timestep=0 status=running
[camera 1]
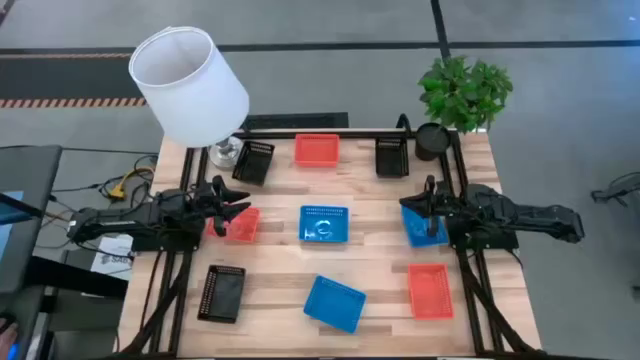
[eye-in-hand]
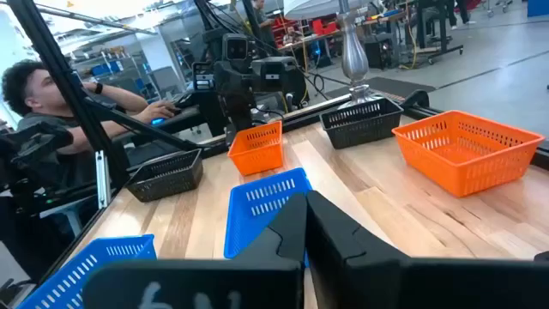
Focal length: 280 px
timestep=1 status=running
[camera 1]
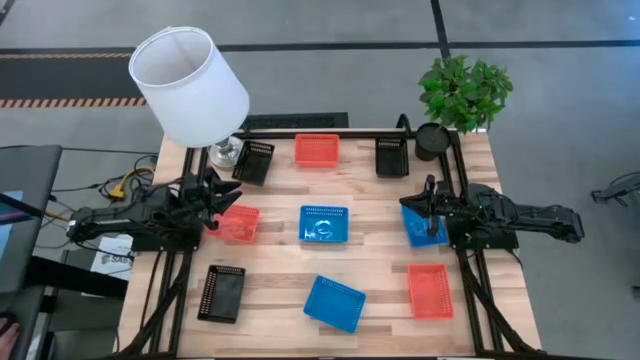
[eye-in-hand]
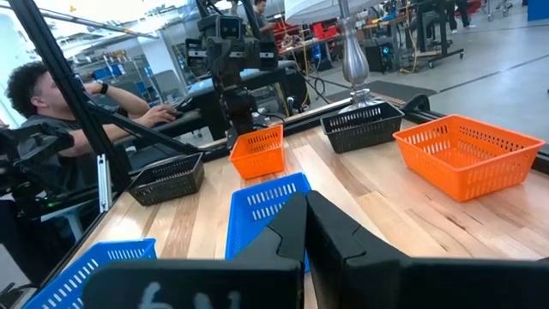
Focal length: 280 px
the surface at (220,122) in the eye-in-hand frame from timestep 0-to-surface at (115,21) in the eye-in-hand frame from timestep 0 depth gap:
238.2 cm
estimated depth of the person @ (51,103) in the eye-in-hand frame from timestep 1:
116.4 cm
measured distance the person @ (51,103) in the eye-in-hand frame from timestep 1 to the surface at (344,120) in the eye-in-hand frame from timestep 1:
122.6 cm
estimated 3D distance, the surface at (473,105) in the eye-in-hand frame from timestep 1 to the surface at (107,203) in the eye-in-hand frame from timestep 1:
306.6 cm
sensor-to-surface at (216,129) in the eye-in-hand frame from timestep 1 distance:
115.7 cm
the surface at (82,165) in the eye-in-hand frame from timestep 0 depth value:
111.6 cm
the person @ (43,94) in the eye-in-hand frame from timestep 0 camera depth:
113.0 cm
